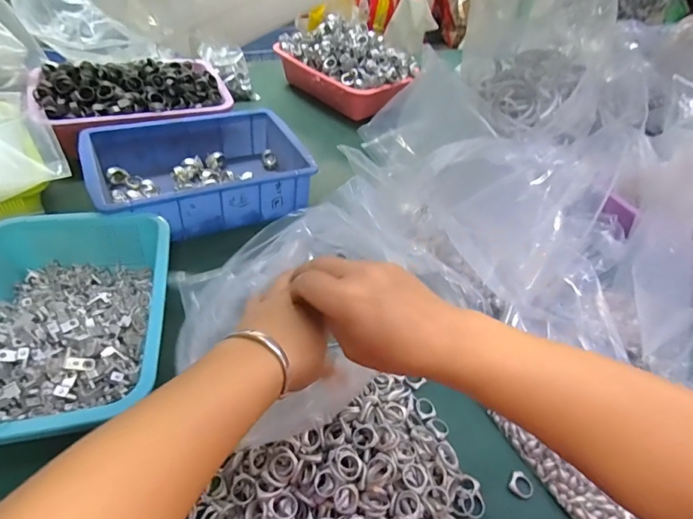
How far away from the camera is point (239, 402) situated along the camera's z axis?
0.244 metres

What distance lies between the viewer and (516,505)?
38.2 centimetres

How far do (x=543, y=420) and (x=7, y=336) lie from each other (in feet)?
1.423

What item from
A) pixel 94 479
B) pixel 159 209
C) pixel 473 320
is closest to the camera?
pixel 94 479

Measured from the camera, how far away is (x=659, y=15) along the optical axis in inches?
42.93

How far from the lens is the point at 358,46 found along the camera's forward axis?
0.867m

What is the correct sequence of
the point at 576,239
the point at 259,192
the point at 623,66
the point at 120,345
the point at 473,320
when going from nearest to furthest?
the point at 473,320
the point at 120,345
the point at 576,239
the point at 259,192
the point at 623,66

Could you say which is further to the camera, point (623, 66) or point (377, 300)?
point (623, 66)

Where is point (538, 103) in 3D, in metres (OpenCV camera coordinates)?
(0.265, -0.216, 0.580)

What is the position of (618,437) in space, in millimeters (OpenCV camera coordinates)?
(152, 100, 235)

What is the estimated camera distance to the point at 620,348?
1.323ft

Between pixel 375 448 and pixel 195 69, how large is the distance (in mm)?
747

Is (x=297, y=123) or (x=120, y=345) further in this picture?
(x=297, y=123)

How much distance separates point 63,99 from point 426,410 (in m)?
0.682

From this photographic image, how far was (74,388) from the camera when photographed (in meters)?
0.348

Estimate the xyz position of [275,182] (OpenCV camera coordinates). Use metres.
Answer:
(-0.101, -0.110, 0.601)

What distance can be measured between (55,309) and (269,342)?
26.2 centimetres

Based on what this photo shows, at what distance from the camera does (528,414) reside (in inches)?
10.11

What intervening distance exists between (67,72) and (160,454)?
713mm

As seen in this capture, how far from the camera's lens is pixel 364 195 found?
522mm

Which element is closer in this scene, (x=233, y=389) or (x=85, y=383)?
(x=233, y=389)

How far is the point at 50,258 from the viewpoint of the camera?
1.642ft

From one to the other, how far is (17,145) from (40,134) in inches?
1.19
